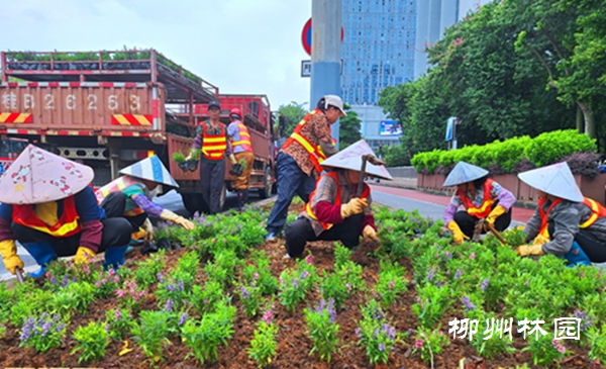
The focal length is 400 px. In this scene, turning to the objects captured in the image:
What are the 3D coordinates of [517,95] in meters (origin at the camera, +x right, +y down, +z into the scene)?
(10.61, -4.40, 19.83)

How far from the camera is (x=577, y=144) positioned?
9688 mm

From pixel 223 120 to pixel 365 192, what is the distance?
6.57 m

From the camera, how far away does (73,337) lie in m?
2.12

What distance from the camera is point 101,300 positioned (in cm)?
267

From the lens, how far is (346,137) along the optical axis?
4753 centimetres

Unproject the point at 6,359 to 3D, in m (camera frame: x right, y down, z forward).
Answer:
(-1.49, 0.88, 2.02)

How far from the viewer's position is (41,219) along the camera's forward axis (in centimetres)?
297

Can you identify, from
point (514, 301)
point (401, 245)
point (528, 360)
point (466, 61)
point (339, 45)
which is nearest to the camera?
point (528, 360)

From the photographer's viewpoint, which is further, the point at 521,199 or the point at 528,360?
the point at 521,199

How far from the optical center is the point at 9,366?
6.42 ft

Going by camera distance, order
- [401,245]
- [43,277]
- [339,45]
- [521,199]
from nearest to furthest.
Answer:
[43,277]
[401,245]
[339,45]
[521,199]

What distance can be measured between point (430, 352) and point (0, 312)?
7.99ft

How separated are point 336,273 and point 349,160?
906 mm

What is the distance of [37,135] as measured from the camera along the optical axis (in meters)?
6.96

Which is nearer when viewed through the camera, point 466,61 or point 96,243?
point 96,243

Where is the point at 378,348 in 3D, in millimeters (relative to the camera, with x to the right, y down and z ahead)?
(364, 792, 1940)

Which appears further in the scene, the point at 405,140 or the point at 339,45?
the point at 405,140

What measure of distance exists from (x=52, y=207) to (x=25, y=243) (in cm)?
45

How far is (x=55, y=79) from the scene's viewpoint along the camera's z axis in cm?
895

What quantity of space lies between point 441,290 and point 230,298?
4.21 feet

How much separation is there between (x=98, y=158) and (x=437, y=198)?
11.4 meters

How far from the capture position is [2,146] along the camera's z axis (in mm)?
8242
